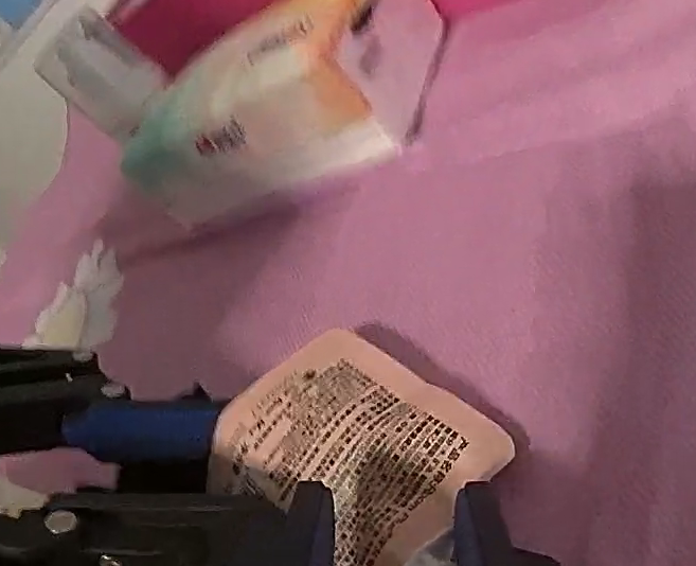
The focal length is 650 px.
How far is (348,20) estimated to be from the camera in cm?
21.7

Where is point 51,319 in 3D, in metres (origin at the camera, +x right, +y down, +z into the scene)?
(-0.197, 0.022, 0.398)

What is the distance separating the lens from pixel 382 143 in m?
0.23

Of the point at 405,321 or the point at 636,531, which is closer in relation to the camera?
the point at 636,531

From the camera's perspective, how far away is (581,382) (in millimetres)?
135

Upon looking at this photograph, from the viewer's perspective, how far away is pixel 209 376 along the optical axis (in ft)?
0.76

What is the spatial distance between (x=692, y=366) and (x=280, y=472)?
3.40 inches

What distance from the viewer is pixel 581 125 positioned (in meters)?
0.18

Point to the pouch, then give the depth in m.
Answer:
(381, 438), 0.113 m

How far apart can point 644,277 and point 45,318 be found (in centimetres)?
38.9

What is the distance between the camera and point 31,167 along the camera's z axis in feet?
3.44

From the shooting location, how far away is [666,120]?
0.16 meters

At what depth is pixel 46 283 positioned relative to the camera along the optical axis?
0.45 meters

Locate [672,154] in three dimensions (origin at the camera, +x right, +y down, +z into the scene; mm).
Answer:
(84, -35, 153)

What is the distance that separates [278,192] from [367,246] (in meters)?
0.07

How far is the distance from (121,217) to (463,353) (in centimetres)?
30.4

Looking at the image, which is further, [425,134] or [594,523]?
[425,134]
